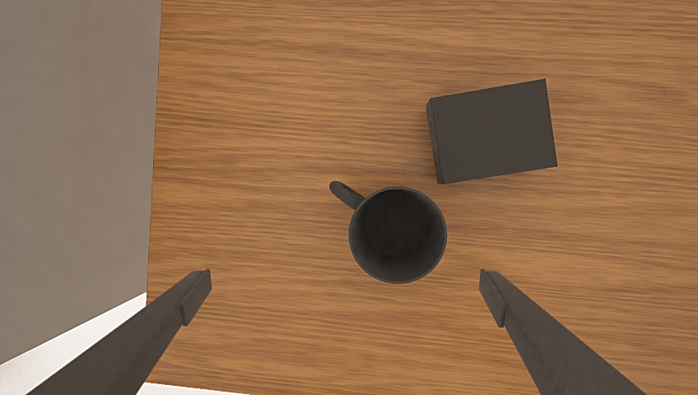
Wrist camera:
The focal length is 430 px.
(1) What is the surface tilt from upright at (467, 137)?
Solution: 90°.
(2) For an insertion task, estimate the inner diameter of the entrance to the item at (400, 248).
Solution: 2.9 inches.
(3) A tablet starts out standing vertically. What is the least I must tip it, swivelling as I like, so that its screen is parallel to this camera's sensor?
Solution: 85°.
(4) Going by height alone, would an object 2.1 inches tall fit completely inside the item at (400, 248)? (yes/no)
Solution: Yes.
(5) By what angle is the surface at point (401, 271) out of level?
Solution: 88°.
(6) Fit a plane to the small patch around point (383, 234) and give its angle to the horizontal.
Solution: 0°.
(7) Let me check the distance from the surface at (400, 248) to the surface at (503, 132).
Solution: 5.7 inches.
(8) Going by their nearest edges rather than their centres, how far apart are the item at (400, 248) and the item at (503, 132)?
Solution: 0.8 inches.
